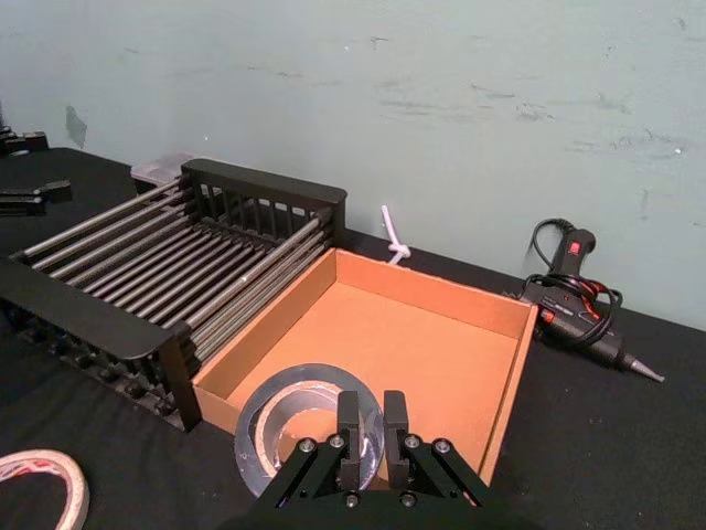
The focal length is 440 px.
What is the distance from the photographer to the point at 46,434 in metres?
0.309

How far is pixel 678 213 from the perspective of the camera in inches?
14.55

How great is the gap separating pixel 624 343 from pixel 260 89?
471 millimetres

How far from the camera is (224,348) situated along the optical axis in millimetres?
325

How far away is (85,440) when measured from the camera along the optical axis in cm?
30.5

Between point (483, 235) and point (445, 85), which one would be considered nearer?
point (445, 85)

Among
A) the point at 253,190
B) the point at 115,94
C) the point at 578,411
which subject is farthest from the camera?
the point at 115,94

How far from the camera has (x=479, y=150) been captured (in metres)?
0.429

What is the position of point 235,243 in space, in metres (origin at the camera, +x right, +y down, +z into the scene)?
(-0.139, -0.032, 0.504)

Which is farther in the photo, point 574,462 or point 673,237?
point 673,237

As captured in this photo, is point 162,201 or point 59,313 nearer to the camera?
point 59,313

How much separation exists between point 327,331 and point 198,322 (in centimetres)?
13.1

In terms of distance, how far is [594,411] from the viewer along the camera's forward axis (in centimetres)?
32.5

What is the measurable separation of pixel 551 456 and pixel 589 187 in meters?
0.242

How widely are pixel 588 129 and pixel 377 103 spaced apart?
20.5 cm

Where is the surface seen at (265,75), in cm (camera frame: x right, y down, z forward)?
(-10.7, -23.2, 51.3)

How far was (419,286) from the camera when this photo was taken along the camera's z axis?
414 millimetres

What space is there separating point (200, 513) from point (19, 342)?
259 mm

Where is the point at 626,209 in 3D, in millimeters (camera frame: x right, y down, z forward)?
(244, -56, 389)

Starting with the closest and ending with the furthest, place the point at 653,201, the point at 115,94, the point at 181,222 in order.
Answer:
the point at 653,201 → the point at 181,222 → the point at 115,94

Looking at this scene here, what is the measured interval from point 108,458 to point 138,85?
0.560 meters

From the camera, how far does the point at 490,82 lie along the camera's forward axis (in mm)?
394

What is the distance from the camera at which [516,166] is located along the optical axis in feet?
1.374
